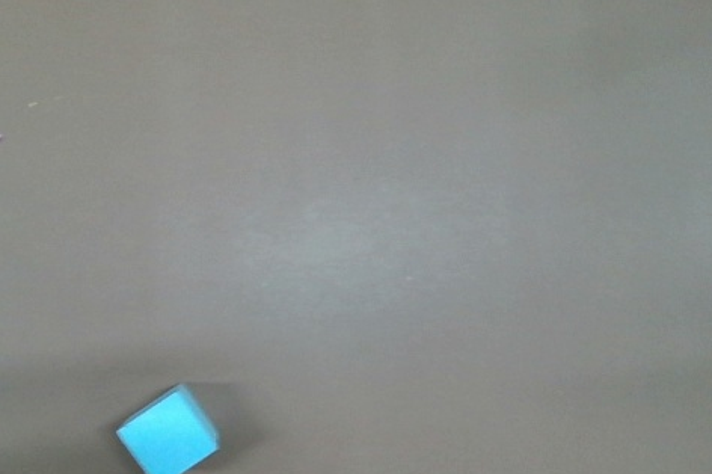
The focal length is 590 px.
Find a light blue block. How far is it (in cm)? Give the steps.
Position in the image: (169, 437)
Edges: (148, 405), (191, 467)
Span in pixels = √((191 - 148)² + (467 - 405)²) = 75 px
True span ≈ 6.2 cm
Depth = focal length · true span / span in pixels = 590 · 6.2 / 75 = 48.8 cm
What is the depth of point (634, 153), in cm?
56.7
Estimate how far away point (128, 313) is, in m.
0.528
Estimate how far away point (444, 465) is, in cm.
55.8
